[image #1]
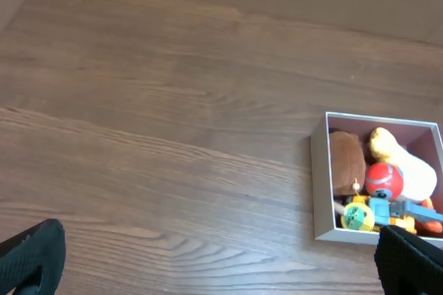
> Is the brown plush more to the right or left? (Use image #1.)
Right
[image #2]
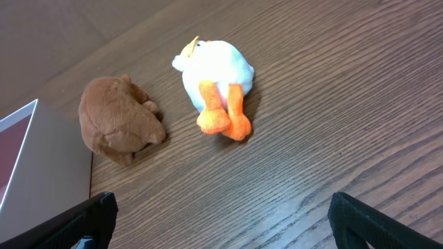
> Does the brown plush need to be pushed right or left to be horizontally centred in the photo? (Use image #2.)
Right
